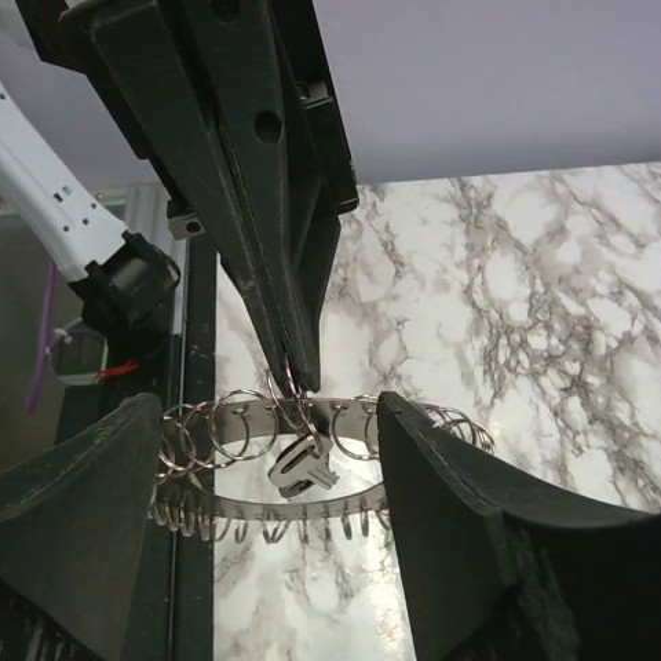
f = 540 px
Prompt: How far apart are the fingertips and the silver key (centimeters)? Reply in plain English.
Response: It measures 4.4cm.

